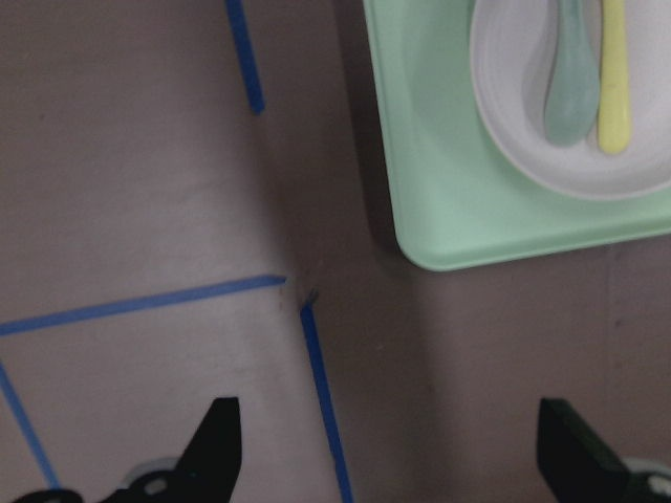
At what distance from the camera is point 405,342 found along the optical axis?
38.0 cm

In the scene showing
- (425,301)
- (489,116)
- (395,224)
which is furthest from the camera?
(425,301)

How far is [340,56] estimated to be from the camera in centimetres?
31.0

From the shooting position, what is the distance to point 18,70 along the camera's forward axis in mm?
299

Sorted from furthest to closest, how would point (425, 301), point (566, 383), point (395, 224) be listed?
point (566, 383) → point (425, 301) → point (395, 224)

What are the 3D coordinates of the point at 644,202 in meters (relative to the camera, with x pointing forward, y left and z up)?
(0.355, -0.224, 0.037)

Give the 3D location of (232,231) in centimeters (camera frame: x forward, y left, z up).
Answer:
(34.2, 7.4, 1.6)

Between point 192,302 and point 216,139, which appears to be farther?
point 192,302

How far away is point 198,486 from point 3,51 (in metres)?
0.308

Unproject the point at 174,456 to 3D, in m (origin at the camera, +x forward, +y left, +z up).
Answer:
(0.394, 0.133, -0.165)

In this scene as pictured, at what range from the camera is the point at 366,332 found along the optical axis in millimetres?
374

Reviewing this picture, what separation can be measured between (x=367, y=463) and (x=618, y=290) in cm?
24.7

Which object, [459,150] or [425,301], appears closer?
[459,150]

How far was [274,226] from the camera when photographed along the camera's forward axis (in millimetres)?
343

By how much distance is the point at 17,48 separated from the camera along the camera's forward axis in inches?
11.59

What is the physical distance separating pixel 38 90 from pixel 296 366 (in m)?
0.257

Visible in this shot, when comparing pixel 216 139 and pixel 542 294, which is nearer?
pixel 216 139

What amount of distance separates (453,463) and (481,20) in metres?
0.347

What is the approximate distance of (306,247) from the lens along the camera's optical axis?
350 millimetres

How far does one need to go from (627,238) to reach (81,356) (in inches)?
16.28

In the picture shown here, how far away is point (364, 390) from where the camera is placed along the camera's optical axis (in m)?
0.391

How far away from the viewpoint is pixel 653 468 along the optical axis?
42.5cm

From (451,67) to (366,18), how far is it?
6.3cm
